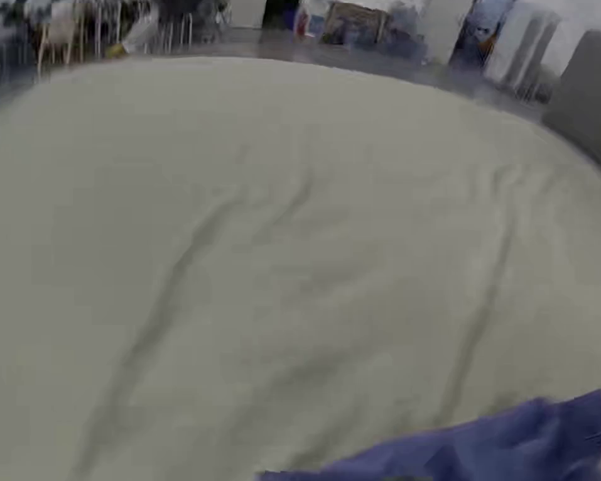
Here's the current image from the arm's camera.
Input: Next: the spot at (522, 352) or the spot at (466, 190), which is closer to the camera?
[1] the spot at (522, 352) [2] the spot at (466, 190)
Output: [1] the spot at (522, 352)
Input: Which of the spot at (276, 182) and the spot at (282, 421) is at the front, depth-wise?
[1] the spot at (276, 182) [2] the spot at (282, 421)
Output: [2] the spot at (282, 421)
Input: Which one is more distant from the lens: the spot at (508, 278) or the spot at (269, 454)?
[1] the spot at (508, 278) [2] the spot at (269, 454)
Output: [1] the spot at (508, 278)
